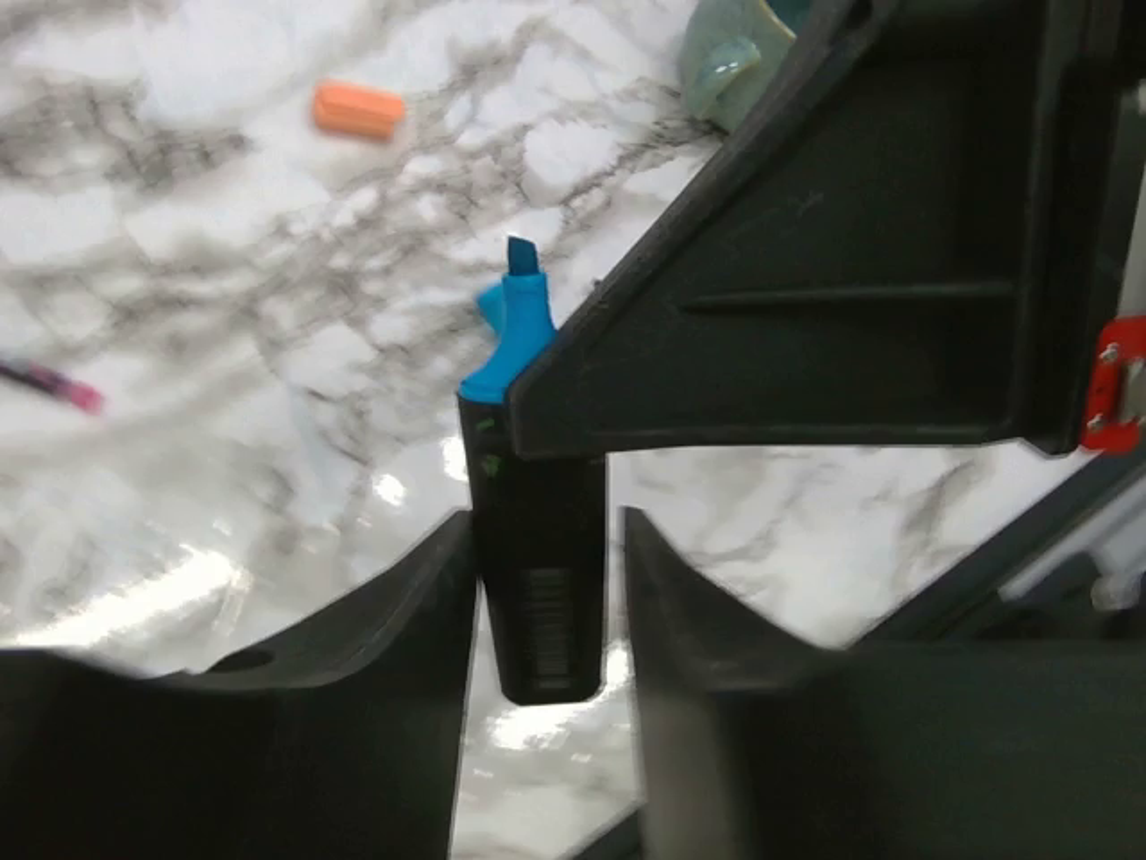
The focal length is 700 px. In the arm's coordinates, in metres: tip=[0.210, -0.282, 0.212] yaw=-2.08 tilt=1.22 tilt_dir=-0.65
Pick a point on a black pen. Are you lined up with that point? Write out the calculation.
Black pen: at (538, 538)
Where the gripper would land if lowered straight down: (547, 526)
Offset right in the image ≈ -0.006 m
Offset up in the image ≈ -0.005 m
Image right, in the arm's axes = (cos(yaw), sin(yaw)) = (cos(-2.08), sin(-2.08)) = (-0.487, -0.873)
Image up, in the arm's axes = (-sin(yaw), cos(yaw)) = (0.873, -0.487)
Move = offset right × image right + offset up × image up = -0.006 × (-0.487, -0.873) + (-0.005) × (0.873, -0.487) = (-0.001, 0.008) m
New position = tip + move = (0.210, -0.282) + (-0.001, 0.008) = (0.209, -0.274) m
Length of the move = √((-0.001)² + 0.008²) = 0.008 m
Lined up (within 0.02 m)? 0.008 < 0.02, so yes
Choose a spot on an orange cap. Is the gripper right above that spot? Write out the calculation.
Orange cap: at (359, 111)
Where the gripper would land if lowered straight down: (547, 526)
Offset right in the image ≈ -0.050 m
Offset up in the image ≈ 0.245 m
Image right, in the arm's axes = (cos(yaw), sin(yaw)) = (cos(-2.08), sin(-2.08)) = (-0.487, -0.873)
Image up, in the arm's axes = (-sin(yaw), cos(yaw)) = (0.873, -0.487)
Move = offset right × image right + offset up × image up = -0.050 × (-0.487, -0.873) + 0.245 × (0.873, -0.487) = (0.238, -0.076) m
New position = tip + move = (0.210, -0.282) + (0.238, -0.076) = (0.448, -0.358) m
Length of the move = √(0.238² + (-0.076)²) = 0.250 m
Lined up (within 0.02 m)? 0.250 ≥ 0.02, so no
